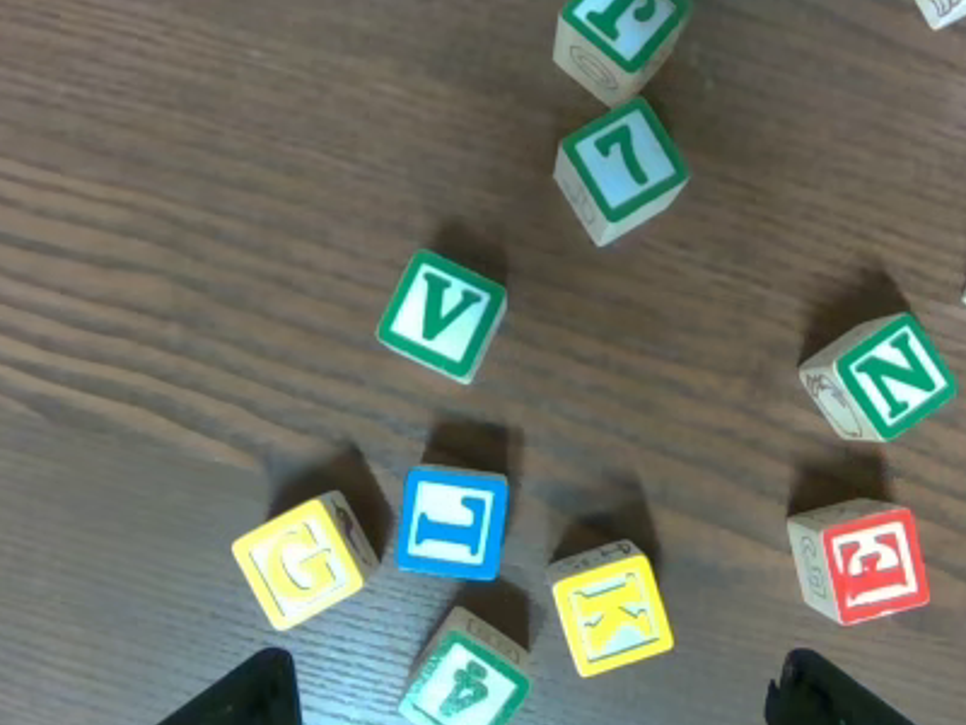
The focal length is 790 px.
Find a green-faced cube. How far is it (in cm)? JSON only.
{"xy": [880, 383], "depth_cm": 23.7}
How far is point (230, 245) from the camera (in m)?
0.26
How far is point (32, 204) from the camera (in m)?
0.26
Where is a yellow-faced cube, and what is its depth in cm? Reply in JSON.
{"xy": [307, 554], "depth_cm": 23.1}
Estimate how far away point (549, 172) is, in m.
0.27
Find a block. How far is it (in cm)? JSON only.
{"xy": [624, 175], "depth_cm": 23.5}
